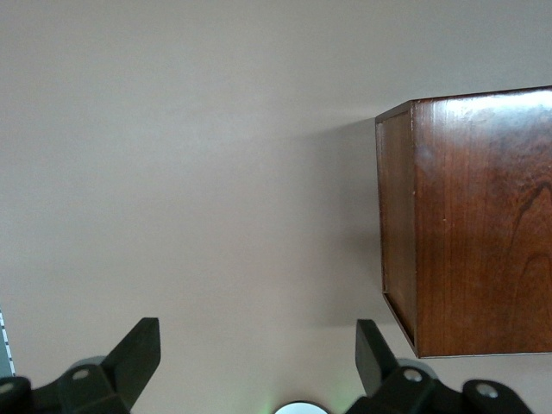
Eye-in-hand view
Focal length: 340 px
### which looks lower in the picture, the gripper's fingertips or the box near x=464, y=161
The gripper's fingertips.

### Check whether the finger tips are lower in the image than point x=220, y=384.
Nope.

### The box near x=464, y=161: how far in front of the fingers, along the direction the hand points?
25.3 centimetres.

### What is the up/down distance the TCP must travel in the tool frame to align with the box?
10.1 centimetres up.

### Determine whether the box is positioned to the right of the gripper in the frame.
Yep.

